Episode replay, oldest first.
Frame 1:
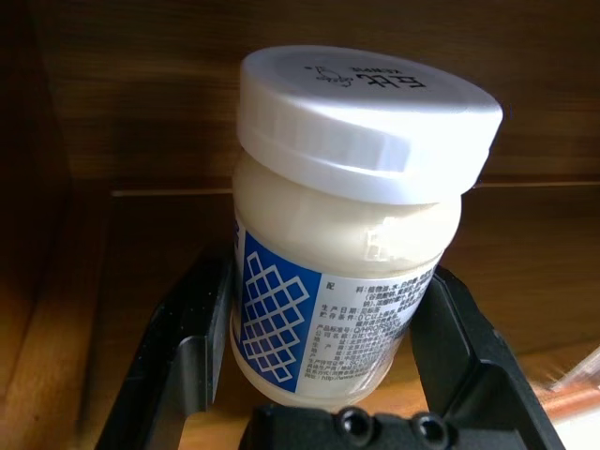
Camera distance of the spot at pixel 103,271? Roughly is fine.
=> 6 in
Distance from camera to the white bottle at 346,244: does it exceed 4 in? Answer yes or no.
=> No
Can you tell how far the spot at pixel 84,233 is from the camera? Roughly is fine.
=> 7 in
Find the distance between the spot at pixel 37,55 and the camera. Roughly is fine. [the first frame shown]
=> 6 in
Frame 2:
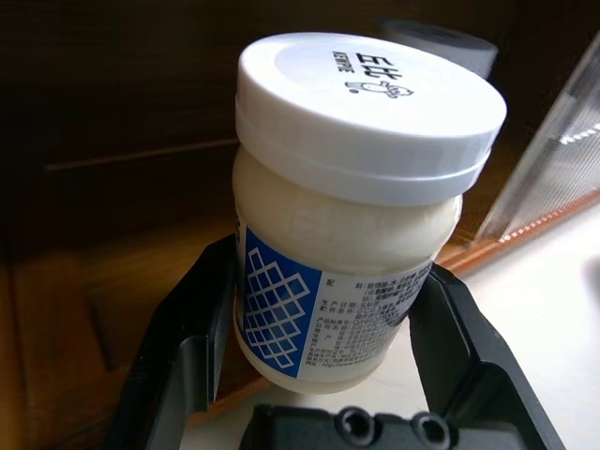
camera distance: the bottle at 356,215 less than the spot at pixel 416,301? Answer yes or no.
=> Yes
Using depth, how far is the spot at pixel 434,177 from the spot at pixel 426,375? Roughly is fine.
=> 2 in
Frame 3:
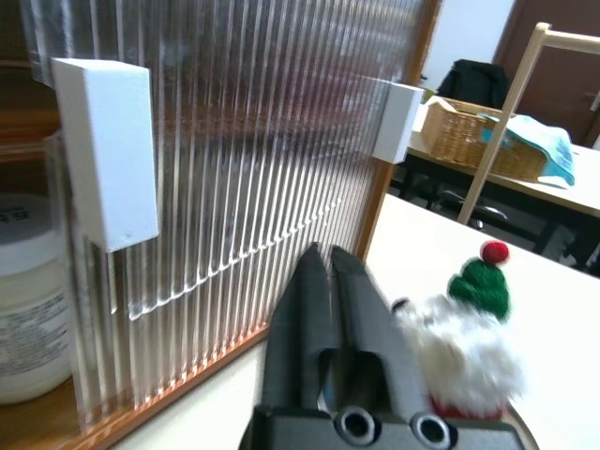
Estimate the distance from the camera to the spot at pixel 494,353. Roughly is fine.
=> 6 in
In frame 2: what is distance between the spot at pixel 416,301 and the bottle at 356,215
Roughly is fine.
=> 2 in
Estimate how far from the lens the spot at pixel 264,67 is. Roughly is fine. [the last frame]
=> 7 in
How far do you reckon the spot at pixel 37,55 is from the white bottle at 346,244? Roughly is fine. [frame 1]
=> 6 in
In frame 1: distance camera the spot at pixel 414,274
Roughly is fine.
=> 3 in
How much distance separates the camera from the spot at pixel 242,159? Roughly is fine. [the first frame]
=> 3 in
